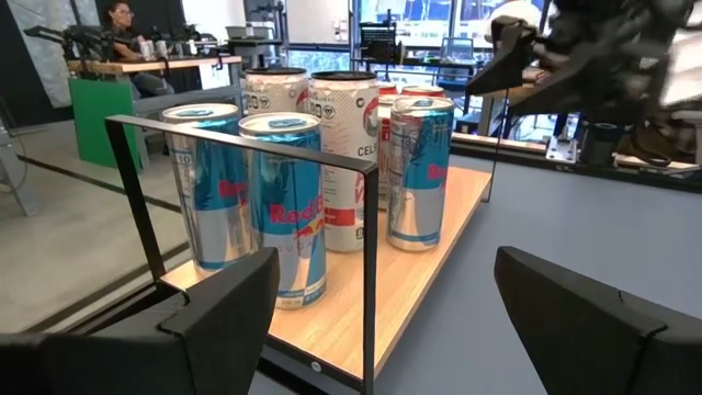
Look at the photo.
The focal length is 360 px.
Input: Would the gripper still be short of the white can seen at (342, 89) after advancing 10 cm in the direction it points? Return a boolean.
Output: True
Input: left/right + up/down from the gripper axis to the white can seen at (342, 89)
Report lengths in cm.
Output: 1.9 left, then 4.4 up
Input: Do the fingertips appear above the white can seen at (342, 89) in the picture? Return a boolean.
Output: False
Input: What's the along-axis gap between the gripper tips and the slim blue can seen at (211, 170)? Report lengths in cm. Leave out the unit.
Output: 14.5
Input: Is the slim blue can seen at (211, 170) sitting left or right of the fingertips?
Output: left
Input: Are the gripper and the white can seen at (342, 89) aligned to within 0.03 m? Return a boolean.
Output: False
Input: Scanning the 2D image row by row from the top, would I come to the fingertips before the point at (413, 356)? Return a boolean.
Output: True
